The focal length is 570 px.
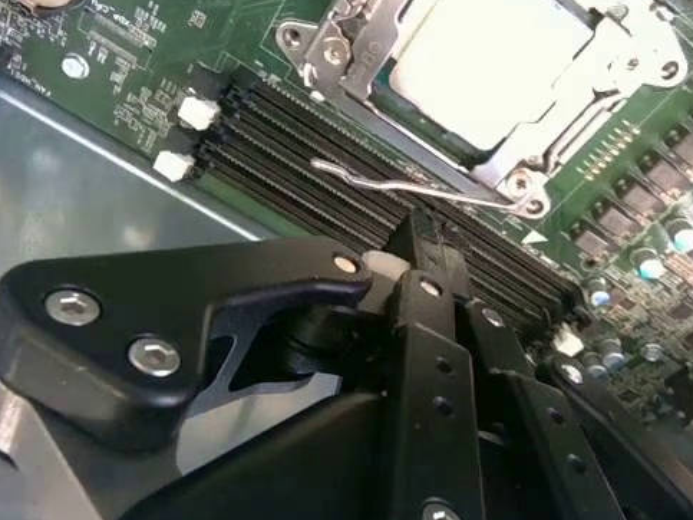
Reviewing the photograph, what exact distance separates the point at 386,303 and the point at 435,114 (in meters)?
0.074

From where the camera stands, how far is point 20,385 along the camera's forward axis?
0.229ft

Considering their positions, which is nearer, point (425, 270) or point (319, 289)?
point (319, 289)

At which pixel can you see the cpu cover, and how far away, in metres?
(347, 16), 0.158 metres

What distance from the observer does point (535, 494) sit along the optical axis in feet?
0.251

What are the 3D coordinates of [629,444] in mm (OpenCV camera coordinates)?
(51, 33, 97)

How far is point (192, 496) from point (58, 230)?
0.488ft

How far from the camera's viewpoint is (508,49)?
0.507 feet

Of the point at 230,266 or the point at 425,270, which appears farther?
the point at 425,270

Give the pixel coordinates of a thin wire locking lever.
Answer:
[403,186]

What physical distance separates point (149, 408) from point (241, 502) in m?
0.015

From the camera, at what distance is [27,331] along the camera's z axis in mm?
67

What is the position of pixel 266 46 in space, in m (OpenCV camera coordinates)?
(-0.023, -0.063, 0.172)

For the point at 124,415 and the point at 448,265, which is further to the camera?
the point at 448,265

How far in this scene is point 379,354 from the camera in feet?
0.338

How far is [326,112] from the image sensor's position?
7.10 inches

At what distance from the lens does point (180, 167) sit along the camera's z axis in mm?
179

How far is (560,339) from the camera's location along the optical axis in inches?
7.83

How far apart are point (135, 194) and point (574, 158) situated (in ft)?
0.462
